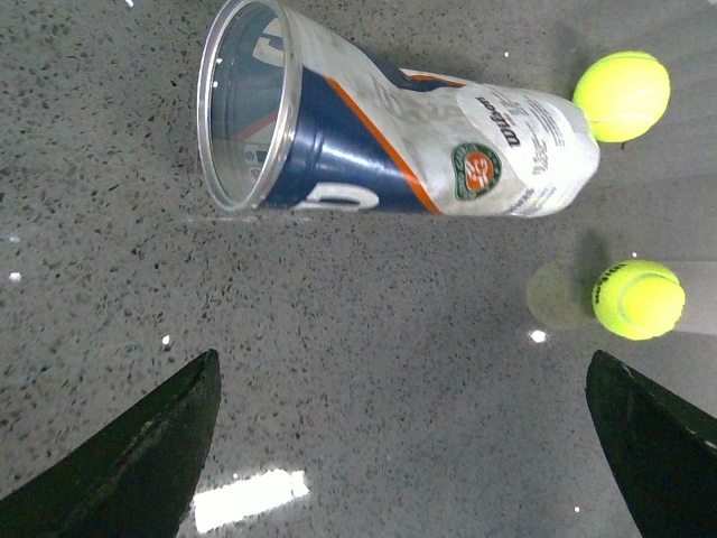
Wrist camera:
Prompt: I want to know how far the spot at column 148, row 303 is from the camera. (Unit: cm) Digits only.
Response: 17.9

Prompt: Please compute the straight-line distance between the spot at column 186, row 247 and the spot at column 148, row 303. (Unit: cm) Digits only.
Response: 2.8

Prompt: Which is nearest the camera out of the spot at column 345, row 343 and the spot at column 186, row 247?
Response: spot at column 186, row 247

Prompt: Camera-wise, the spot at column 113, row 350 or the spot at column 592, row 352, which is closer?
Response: spot at column 113, row 350

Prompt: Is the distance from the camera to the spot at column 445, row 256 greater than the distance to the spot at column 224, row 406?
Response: yes

